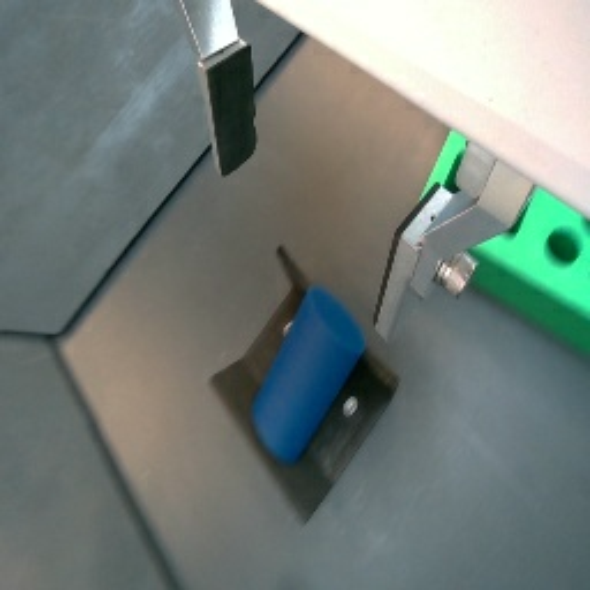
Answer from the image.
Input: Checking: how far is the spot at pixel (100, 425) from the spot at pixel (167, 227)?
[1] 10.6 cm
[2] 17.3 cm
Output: [2]
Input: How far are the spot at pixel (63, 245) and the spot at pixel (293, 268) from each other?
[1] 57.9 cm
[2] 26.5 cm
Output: [2]
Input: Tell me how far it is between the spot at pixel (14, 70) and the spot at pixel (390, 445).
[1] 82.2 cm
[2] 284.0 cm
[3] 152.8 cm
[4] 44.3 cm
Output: [4]
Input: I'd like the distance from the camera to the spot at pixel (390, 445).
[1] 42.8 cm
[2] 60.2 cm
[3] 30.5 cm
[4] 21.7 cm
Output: [3]
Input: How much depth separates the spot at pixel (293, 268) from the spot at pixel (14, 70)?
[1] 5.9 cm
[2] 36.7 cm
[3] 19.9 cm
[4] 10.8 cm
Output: [1]
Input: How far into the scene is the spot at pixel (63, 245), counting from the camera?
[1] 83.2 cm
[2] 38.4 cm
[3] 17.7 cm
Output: [2]
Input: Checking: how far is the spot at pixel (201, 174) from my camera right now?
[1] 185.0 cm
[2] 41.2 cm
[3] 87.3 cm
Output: [2]
